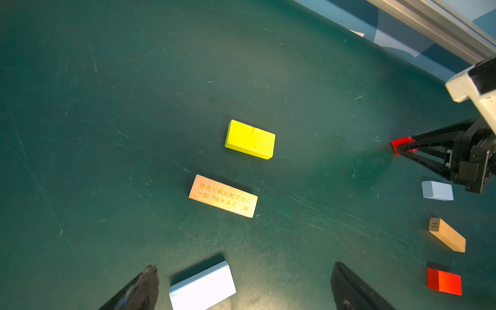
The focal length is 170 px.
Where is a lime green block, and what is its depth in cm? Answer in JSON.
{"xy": [250, 139], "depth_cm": 20.6}
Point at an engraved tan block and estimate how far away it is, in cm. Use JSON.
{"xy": [222, 195], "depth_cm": 18.8}
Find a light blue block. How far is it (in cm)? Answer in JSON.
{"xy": [202, 288], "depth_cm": 16.7}
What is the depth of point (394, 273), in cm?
26.2
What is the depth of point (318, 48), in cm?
29.2
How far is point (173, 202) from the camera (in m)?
0.184
